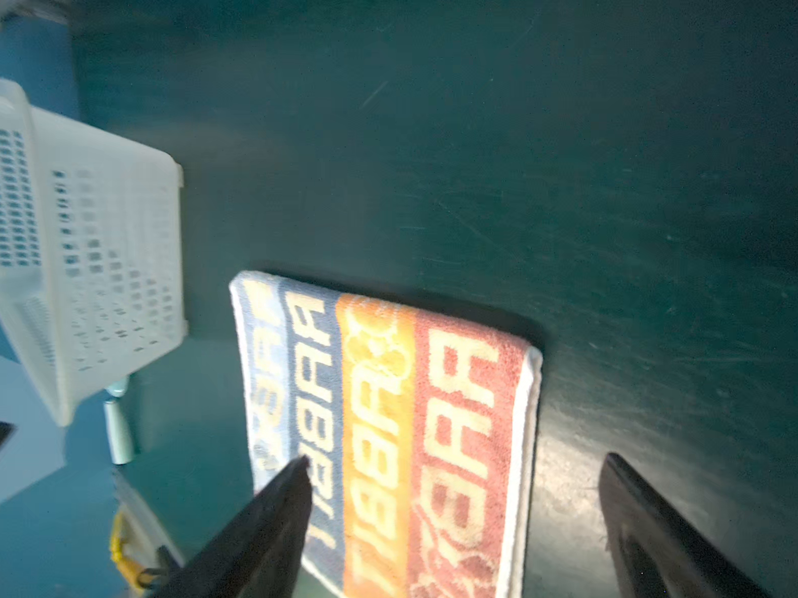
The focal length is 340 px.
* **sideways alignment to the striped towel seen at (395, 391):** left by 3 cm
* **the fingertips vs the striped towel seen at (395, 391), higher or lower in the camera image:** lower
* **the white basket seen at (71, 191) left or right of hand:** left
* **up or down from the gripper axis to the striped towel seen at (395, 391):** down
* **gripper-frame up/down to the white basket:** up by 3 cm
